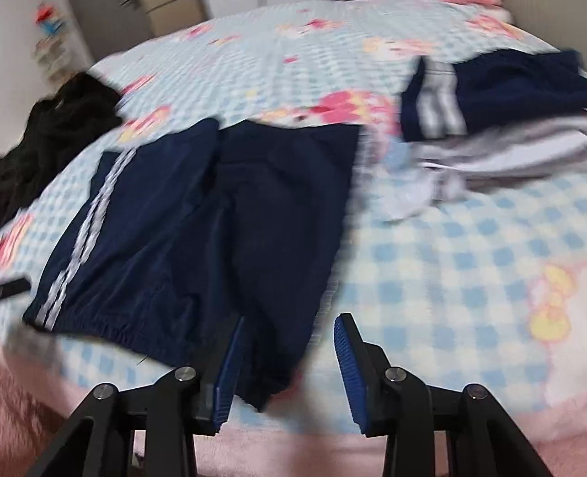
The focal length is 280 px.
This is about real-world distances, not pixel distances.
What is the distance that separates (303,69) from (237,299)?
1.409 feet

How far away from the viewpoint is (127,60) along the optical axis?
0.88 m

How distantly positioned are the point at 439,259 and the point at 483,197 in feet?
0.25

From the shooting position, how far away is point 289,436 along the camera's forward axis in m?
0.13

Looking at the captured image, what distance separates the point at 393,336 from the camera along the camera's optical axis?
0.15m

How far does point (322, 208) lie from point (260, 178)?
0.07 m

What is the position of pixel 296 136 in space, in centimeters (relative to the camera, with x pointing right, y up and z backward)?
(0.4, 9.8, -26.0)

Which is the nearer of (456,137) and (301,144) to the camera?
(456,137)

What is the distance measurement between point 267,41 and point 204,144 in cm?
52.5

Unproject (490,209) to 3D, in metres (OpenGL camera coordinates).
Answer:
(0.153, 0.024, -0.179)

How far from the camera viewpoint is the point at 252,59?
51.2 centimetres

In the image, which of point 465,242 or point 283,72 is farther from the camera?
point 283,72

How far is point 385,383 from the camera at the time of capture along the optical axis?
0.07 meters

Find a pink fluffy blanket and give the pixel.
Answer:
(15, 399)

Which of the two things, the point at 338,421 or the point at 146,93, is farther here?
the point at 146,93

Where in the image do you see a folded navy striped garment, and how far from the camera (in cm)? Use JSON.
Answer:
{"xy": [490, 88], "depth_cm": 17.5}

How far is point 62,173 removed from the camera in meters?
0.36

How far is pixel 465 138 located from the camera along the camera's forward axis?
0.19 metres

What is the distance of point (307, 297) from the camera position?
6.66 inches

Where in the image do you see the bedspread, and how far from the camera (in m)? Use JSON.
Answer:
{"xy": [448, 262], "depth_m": 0.165}
